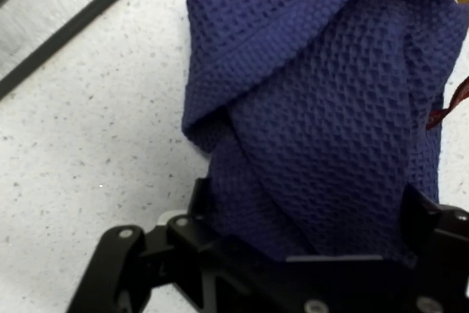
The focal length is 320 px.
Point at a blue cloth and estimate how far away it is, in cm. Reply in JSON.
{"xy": [320, 73], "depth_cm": 13.0}
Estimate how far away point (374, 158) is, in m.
0.130
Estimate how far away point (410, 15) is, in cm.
13.0
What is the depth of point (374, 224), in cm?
13.9
